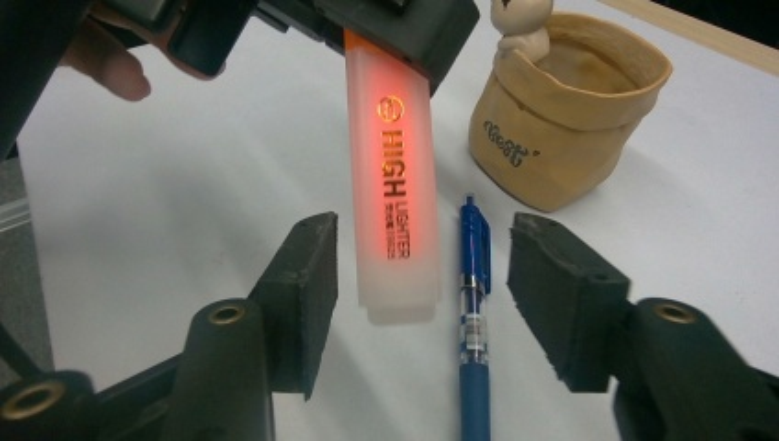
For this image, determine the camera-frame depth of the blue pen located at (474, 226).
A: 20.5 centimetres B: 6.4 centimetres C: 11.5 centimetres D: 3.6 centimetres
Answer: A
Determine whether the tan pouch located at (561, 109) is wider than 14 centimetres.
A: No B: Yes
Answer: A
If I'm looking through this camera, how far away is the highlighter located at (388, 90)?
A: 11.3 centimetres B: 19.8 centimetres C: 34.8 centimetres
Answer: A
